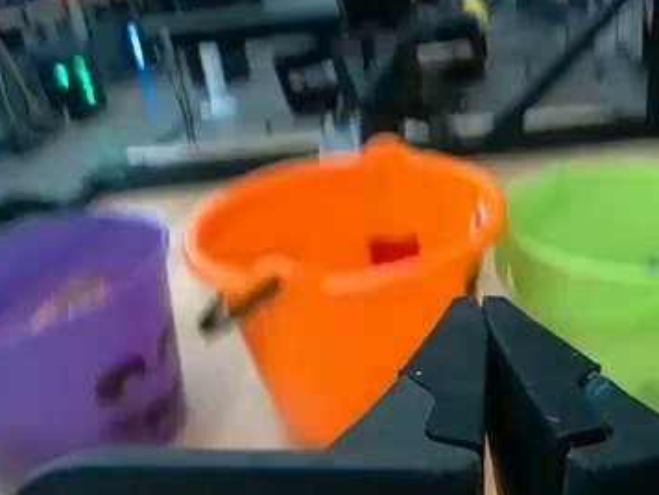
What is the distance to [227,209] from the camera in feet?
1.194

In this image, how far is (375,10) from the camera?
517 mm

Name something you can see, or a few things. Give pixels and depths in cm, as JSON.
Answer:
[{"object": "orange bucket", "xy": [340, 279], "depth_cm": 25.8}]

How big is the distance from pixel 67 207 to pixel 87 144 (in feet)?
11.494

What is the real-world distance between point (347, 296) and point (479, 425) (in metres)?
0.193

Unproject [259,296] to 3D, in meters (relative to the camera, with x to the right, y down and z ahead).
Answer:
(-0.029, 0.021, 0.264)

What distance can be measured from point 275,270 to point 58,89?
4726mm

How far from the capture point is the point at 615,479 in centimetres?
4.9

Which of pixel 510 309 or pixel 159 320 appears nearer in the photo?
pixel 510 309

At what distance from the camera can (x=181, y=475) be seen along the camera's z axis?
0.122ft

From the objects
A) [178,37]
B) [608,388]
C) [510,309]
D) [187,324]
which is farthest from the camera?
[178,37]

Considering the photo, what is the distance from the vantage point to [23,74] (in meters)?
4.403

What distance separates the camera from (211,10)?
1461mm

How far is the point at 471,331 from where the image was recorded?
0.290 feet

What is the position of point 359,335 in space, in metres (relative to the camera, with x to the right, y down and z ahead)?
(0.015, 0.040, 0.279)

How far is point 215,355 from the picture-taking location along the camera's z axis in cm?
45.6

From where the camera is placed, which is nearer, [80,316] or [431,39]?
[80,316]

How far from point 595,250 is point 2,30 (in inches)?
187.17
